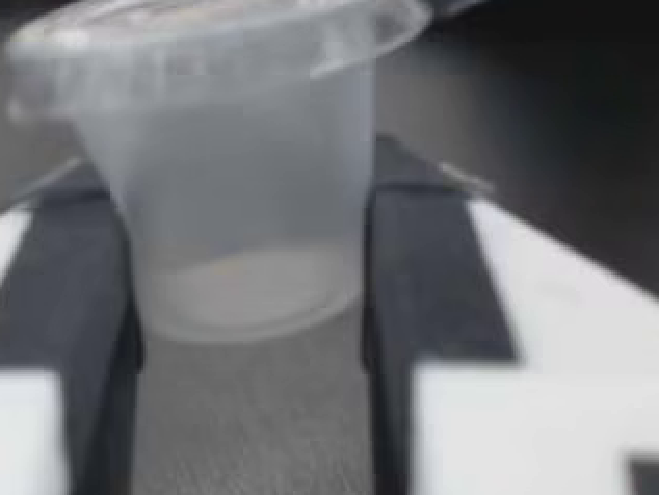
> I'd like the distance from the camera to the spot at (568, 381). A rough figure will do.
73 millimeters
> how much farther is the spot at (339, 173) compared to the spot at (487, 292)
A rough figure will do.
21 millimeters
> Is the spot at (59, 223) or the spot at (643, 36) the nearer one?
the spot at (59, 223)
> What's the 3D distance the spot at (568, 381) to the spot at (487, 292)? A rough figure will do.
12 millimeters
